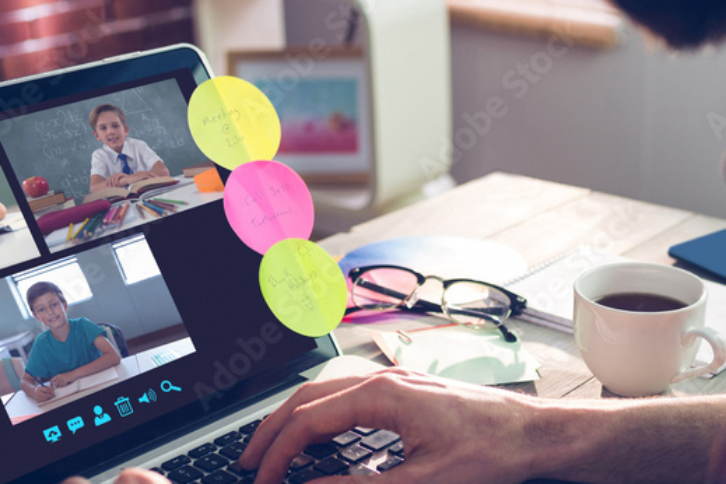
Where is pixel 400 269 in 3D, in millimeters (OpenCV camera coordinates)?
(40, 29, 1095)

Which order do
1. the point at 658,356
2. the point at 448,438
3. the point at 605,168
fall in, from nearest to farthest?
1. the point at 448,438
2. the point at 658,356
3. the point at 605,168

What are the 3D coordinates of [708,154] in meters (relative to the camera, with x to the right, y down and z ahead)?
(0.82, -0.21, 2.45)

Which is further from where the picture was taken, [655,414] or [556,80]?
[556,80]

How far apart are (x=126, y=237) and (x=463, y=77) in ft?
7.33

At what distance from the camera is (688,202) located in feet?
8.25

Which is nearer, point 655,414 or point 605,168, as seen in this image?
point 655,414

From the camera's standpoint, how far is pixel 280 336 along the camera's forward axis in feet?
2.80

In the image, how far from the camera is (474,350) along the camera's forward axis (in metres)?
0.96

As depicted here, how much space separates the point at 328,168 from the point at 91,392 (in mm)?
1755

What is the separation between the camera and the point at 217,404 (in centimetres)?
81

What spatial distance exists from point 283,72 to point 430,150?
0.39m

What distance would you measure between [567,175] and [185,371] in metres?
2.10

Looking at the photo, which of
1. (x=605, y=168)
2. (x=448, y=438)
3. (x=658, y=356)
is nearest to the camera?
(x=448, y=438)

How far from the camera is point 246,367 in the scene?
83 cm

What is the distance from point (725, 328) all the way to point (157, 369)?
1.78 feet

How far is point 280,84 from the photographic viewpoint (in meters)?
2.46

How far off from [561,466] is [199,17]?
6.74ft

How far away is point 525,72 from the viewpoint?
278 centimetres

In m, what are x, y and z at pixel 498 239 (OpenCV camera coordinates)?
(0.17, 0.00, 1.27)

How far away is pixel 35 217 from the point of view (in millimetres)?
754

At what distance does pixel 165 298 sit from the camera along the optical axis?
80 cm

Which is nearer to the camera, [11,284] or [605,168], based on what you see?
[11,284]
